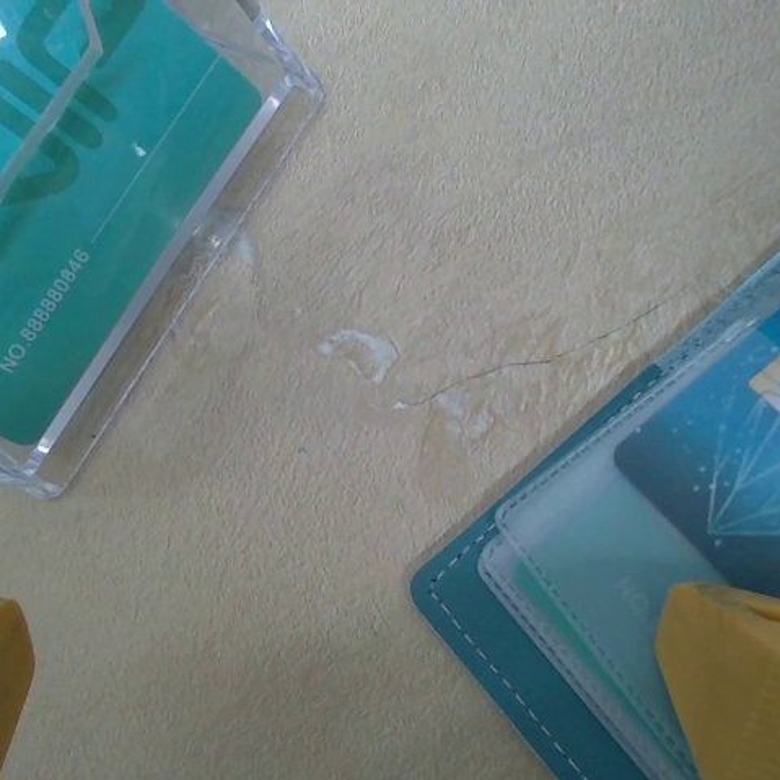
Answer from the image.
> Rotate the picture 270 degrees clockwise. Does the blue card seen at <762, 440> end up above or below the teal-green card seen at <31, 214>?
Above
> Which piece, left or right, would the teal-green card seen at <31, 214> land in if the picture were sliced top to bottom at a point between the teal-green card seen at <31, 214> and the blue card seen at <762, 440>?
Left
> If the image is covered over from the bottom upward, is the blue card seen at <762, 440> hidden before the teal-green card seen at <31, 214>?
Yes
